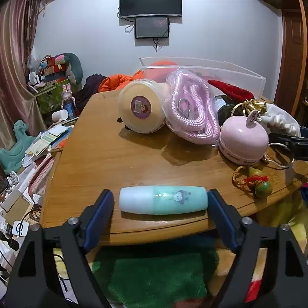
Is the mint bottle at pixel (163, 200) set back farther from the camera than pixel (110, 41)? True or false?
False.
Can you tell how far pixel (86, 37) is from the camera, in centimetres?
124.8 centimetres.
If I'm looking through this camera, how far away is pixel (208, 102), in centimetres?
18.2 centimetres.
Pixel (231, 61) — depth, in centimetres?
152.3 centimetres.
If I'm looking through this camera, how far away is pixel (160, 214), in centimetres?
10.4 centimetres.
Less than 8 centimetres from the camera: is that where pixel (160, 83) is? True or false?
False.
